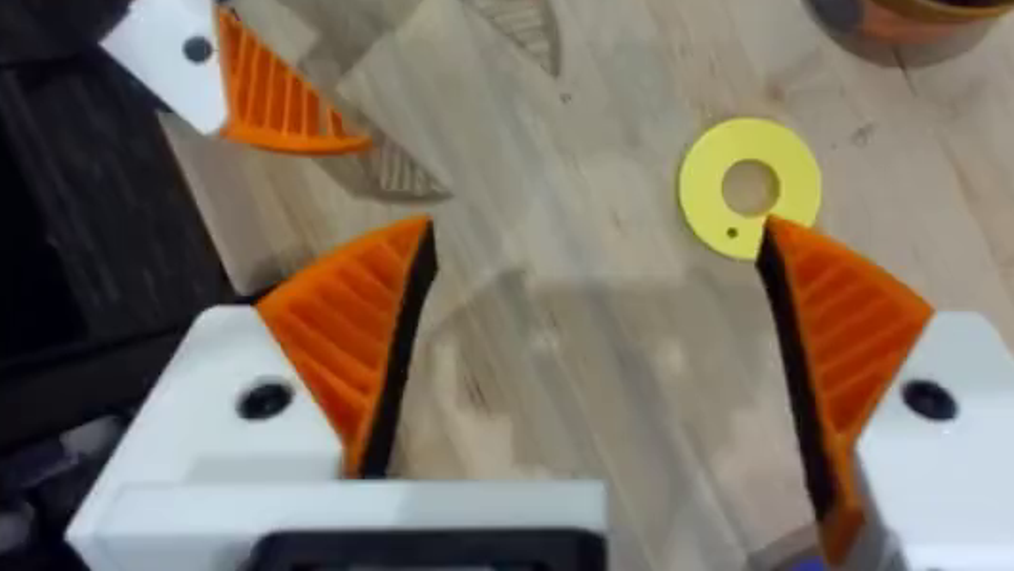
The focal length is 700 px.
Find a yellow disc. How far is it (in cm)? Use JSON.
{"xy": [743, 140], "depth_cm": 43.5}
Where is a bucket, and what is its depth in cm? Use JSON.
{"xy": [866, 6], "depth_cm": 39.4}
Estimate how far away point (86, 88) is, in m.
1.25
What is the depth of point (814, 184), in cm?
43.4
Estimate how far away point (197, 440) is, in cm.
10.8
